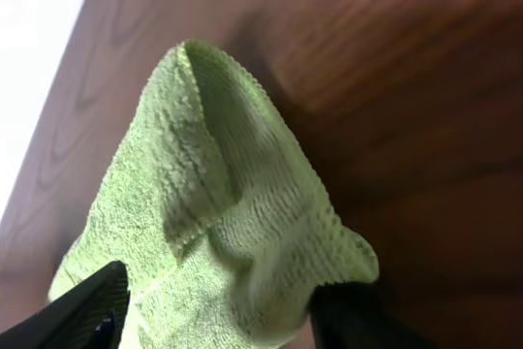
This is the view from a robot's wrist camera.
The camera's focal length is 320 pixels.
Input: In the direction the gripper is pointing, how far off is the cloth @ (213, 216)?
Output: ~0.018 meters
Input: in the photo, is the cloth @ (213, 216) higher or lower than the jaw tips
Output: higher
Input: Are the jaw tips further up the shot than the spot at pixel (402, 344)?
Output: yes
